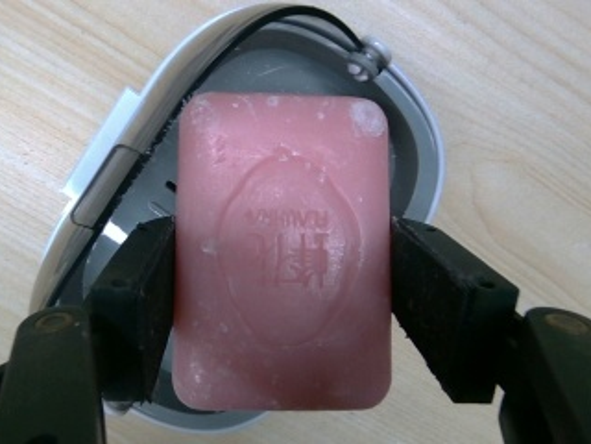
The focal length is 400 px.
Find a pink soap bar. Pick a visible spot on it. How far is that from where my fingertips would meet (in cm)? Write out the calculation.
Where the fingertips would meet: at (278, 245), depth ≈ 11.2 cm
Pink soap bar: at (283, 309), depth ≈ 8.6 cm
Ahead = object depth - fingertip depth = 8.6 - 11.2 = -2.6 cm
Right of the fingertips ≈ -0.1 cm
Down from the fingertips ≈ 1.2 cm
Total distance = √(ahead² + right² + down²) = √((-2.6)² + (-0.1)² + 1.2²) = 2.9 cm
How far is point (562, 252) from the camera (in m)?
0.165
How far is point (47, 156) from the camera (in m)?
0.157
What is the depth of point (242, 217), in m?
0.086
